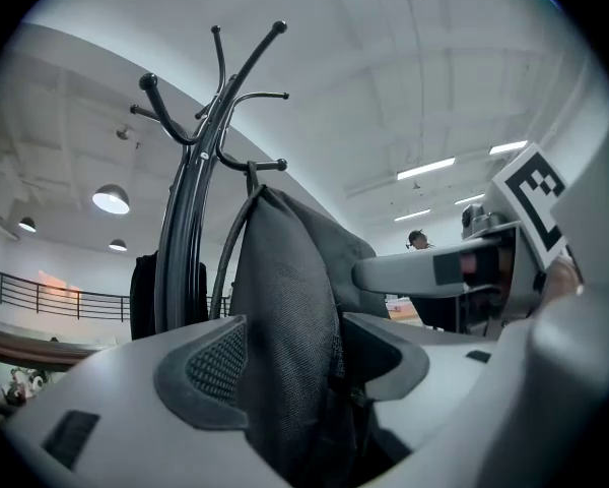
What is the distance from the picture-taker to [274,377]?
7.1cm

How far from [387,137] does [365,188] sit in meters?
1.474

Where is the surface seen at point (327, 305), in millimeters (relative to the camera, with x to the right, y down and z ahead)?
(16, 43, 103)

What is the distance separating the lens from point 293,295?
0.329 feet

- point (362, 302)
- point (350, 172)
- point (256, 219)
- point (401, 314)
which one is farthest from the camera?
point (350, 172)

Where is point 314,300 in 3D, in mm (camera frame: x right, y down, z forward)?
(7, 38, 100)

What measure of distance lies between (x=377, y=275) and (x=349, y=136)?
296.0cm

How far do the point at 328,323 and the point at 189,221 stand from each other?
0.176m

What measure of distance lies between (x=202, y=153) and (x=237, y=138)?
0.938m

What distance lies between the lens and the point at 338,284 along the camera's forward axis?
0.129m

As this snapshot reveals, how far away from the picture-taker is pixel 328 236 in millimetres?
153

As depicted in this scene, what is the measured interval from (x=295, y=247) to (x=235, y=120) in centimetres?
113.9

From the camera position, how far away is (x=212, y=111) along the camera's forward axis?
0.185m

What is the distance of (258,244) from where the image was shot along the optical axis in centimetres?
13.1

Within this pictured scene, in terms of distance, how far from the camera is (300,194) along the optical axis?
1.607 metres

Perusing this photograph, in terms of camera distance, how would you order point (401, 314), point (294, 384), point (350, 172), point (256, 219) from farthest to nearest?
1. point (350, 172)
2. point (401, 314)
3. point (256, 219)
4. point (294, 384)

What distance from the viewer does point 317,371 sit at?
74mm

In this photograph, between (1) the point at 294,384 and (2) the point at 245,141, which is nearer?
(1) the point at 294,384

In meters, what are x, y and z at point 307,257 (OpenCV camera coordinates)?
(0.002, 0.011, 0.122)

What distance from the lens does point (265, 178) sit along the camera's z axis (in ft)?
4.187

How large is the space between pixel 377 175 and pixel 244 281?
394.2 cm

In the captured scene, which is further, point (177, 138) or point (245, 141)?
point (245, 141)

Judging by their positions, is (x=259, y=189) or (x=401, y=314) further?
(x=401, y=314)
